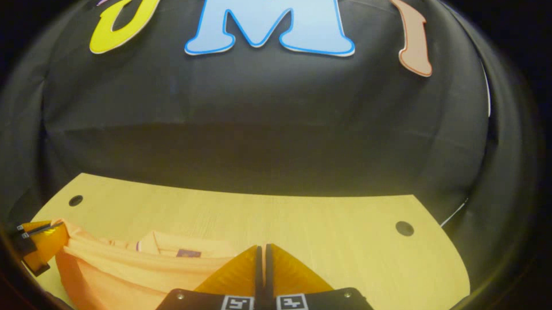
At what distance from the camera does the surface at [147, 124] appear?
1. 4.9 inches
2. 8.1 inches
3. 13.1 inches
3
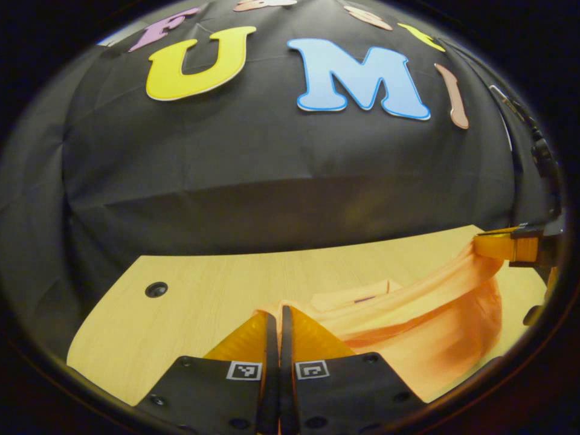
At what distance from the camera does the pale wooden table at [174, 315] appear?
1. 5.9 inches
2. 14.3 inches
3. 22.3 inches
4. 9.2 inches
4
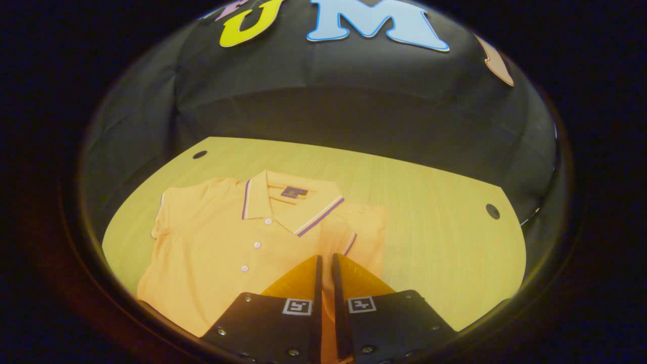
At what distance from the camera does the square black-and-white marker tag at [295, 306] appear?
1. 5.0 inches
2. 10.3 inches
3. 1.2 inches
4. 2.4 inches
4
